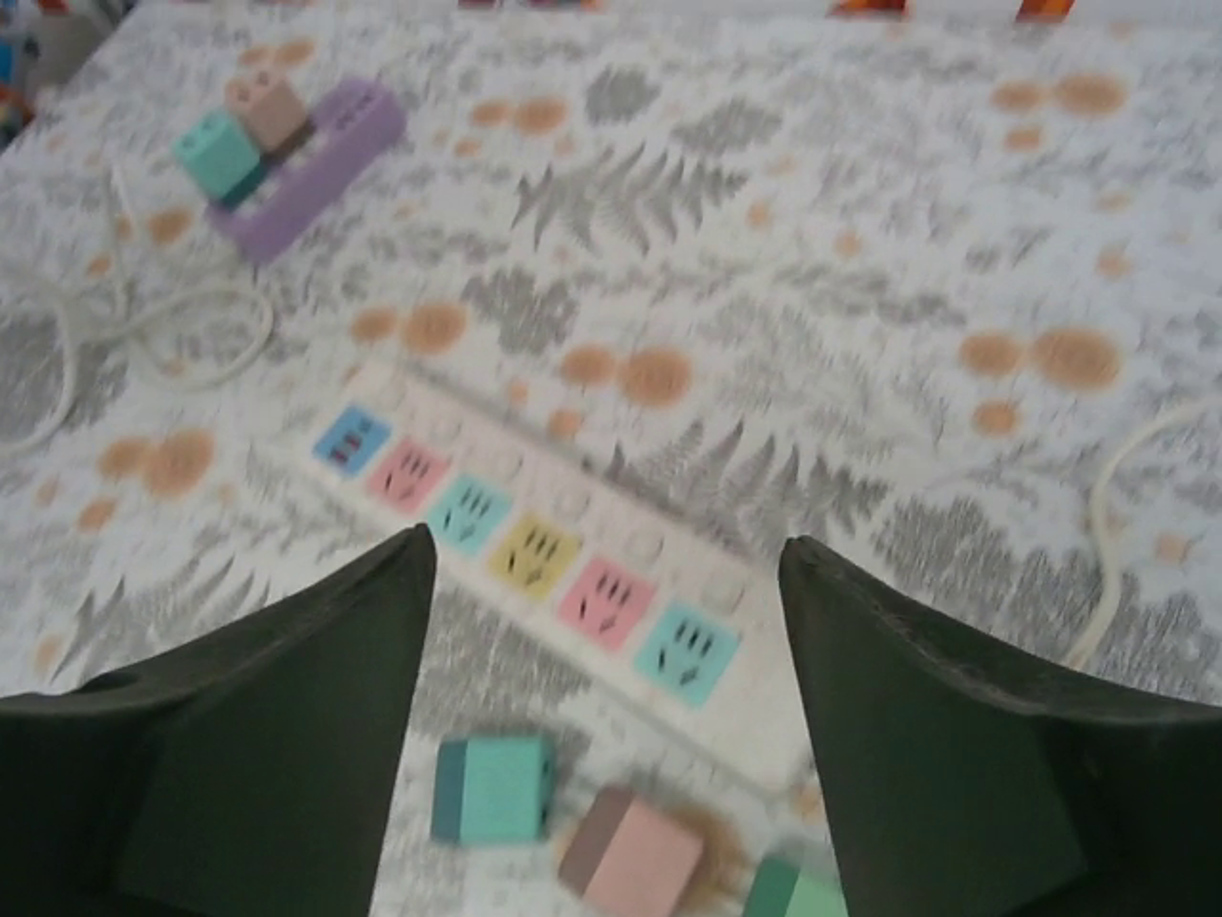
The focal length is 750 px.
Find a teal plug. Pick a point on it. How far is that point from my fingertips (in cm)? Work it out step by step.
Where the fingertips would meet: at (606, 552), depth ≈ 14.9 cm
Teal plug: at (493, 788), depth ≈ 30.6 cm
Forward = object depth - fingertip depth = 30.6 - 14.9 = 15.7 cm
Right of the fingertips ≈ -4.8 cm
Down from the fingertips ≈ 11.7 cm
Straight-line distance = √(forward² + right² + down²) = √(15.7² + (-4.8)² + 11.7²) = 20.2 cm
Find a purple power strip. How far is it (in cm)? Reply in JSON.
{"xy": [358, 115], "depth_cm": 53.7}
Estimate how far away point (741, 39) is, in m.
0.550
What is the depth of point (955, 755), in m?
0.074
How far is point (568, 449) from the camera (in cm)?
40.8
